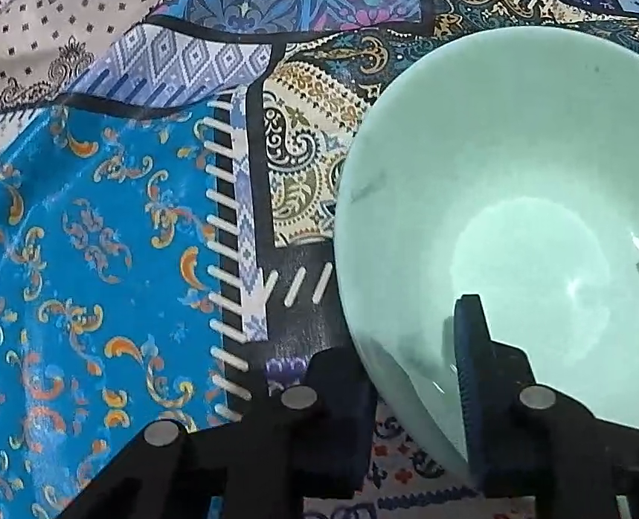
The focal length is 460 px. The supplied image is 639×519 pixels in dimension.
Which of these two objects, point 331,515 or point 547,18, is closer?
point 331,515

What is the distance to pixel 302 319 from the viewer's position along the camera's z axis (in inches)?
6.16

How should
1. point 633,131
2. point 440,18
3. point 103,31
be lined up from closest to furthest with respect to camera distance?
point 633,131, point 440,18, point 103,31

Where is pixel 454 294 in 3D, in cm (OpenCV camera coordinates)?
(4.2, 1.2, 13.9)

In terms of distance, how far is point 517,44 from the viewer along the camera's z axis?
119mm

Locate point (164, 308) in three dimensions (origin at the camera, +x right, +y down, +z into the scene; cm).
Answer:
(-5.8, 1.9, 16.3)

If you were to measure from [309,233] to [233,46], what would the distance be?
0.110 m

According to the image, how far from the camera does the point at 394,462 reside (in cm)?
13.6

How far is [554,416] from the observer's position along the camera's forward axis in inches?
2.72

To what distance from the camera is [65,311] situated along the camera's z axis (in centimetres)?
16.4

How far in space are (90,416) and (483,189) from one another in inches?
6.52

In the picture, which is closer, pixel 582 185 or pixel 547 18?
pixel 582 185

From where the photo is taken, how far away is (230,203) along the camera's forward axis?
0.172m

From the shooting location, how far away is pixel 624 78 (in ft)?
0.392

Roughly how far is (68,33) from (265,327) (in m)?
0.307

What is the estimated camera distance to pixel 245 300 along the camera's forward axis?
0.161 metres

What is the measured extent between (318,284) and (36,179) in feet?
0.438

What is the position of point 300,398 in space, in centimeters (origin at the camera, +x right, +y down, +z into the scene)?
(-0.4, 2.6, 8.5)

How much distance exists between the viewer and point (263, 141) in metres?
0.173

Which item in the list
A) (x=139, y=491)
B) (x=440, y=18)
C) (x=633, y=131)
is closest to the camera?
(x=139, y=491)

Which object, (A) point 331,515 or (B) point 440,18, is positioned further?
(B) point 440,18

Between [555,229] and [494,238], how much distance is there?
2.4 cm

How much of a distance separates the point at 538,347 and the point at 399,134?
0.273 feet
